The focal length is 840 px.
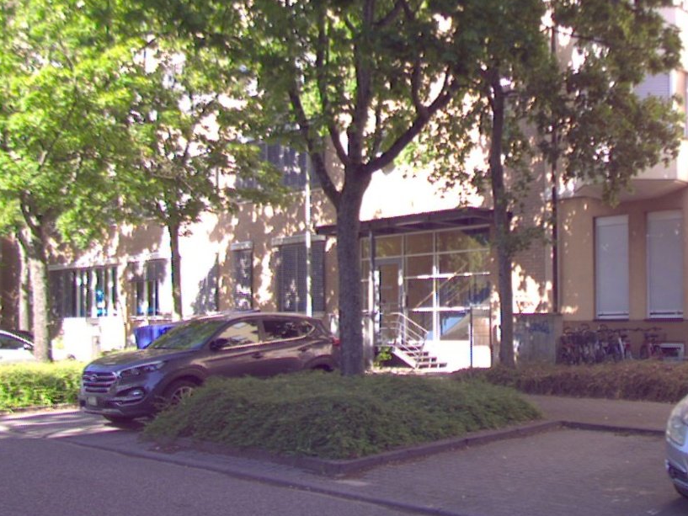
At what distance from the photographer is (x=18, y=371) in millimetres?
16817

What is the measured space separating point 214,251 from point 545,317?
14.7m

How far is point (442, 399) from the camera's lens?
10.5 m

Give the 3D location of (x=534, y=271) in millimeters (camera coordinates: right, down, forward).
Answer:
(4870, 326, 21011)

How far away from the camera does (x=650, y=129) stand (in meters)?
15.2

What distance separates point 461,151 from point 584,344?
5016 millimetres

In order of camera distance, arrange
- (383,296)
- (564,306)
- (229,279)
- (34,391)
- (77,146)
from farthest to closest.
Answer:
1. (229,279)
2. (383,296)
3. (564,306)
4. (77,146)
5. (34,391)

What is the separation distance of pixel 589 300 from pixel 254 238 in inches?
541

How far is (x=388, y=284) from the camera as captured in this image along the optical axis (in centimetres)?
2692

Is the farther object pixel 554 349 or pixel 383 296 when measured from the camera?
pixel 383 296

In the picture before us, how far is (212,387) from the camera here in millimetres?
12734

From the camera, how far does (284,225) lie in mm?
28780

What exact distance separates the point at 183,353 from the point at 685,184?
11413mm

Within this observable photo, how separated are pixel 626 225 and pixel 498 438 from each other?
35.4 ft

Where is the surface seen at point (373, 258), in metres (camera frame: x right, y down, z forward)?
(0.86, 0.01, 23.52)

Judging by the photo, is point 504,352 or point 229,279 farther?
point 229,279

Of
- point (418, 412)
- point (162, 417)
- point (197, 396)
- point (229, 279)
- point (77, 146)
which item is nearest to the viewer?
point (418, 412)

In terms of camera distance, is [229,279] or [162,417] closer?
[162,417]

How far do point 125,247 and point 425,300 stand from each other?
14843 mm

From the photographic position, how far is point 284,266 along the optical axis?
28668 mm

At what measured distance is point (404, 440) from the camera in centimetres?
926

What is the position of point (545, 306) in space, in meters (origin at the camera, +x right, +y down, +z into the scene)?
(5.07, 1.20, 20.67)

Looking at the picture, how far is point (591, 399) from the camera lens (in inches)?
542
